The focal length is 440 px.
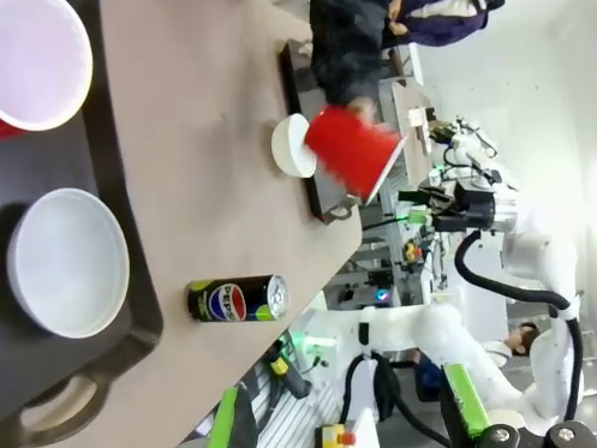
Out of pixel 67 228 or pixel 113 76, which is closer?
pixel 67 228

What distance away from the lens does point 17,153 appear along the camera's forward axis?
331 millimetres

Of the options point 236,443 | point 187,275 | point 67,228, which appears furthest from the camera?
point 187,275

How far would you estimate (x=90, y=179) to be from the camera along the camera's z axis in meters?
0.416

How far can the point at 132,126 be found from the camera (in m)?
0.498

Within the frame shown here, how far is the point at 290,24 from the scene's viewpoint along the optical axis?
106.0 centimetres

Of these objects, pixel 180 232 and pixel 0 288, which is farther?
pixel 180 232

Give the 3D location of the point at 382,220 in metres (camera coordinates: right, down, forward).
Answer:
(0.550, -0.024, 2.816)

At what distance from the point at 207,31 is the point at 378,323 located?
845 mm

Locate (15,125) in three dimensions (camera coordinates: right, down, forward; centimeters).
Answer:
(-17.3, -6.0, 22.2)

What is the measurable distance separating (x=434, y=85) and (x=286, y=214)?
160.45 inches

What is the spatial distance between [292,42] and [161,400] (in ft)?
2.596

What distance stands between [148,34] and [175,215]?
0.826 ft

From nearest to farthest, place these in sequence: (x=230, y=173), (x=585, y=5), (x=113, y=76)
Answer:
(x=113, y=76) → (x=230, y=173) → (x=585, y=5)

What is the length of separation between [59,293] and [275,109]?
687 mm

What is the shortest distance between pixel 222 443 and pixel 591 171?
4795 mm

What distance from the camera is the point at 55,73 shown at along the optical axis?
26.9cm

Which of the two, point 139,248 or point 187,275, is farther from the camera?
point 187,275

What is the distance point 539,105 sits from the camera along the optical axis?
4082 mm

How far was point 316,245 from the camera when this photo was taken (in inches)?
41.14

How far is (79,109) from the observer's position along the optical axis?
40.2 centimetres

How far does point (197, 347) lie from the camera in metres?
0.577

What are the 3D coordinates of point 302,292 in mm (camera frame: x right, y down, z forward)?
(7, 148, 932)
